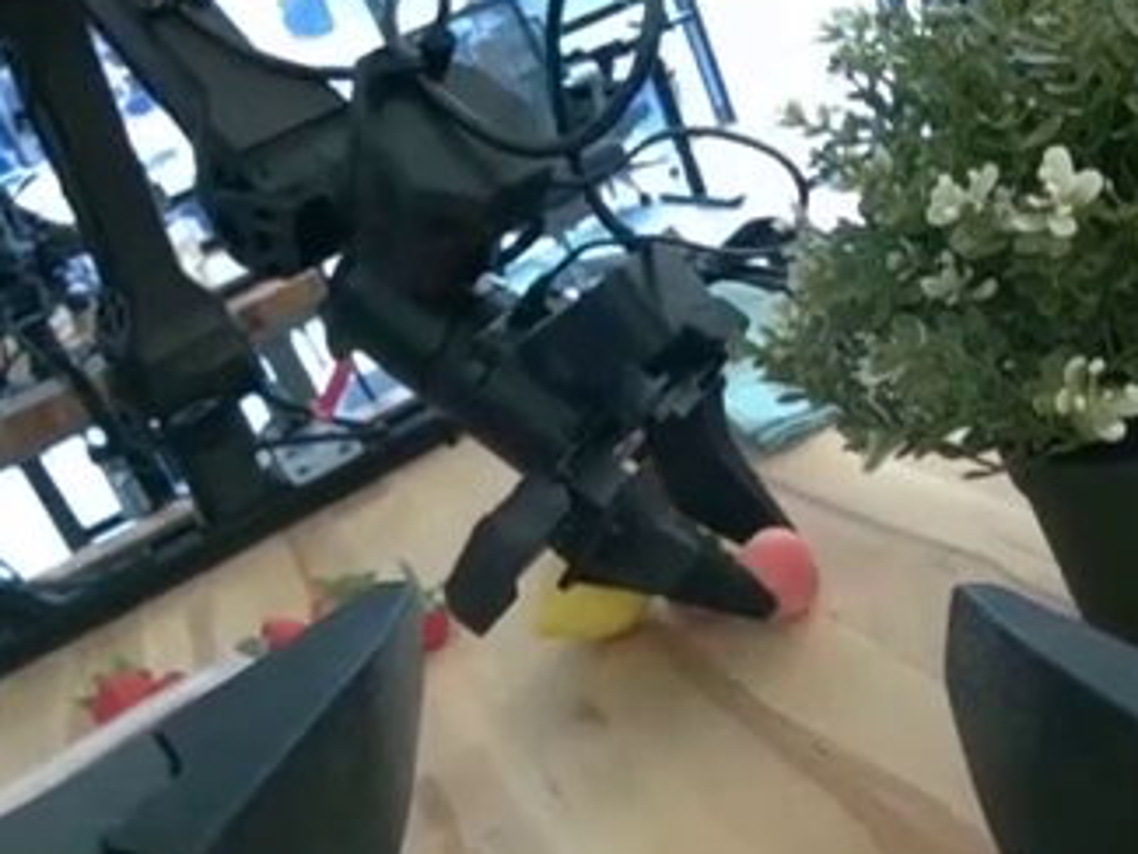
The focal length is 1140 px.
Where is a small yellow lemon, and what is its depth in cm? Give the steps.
Position in the image: (597, 610)
Edge pixels: (537, 612), (642, 612)
Size in the image = 642 - 537 = 105 px
True size ≈ 4.5 cm
Depth = focal length · true size / size in the image = 1140 · 4.5 / 105 = 48.9 cm
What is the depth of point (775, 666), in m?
0.412
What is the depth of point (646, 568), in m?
0.426
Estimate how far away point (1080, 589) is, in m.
0.354
